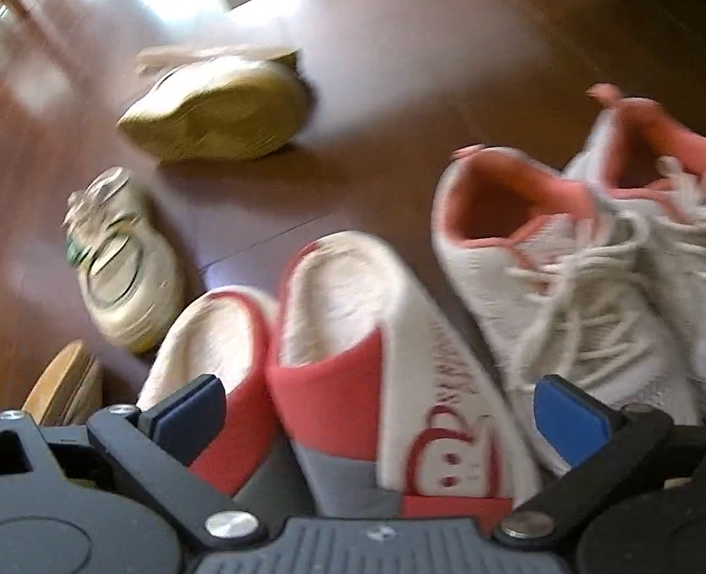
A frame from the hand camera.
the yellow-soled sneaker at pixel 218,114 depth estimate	45.1 cm.
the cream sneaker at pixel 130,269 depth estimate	39.0 cm.
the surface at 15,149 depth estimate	83.7 cm.
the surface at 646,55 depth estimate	43.4 cm.
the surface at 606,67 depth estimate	44.2 cm.
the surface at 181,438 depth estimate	10.2 cm.
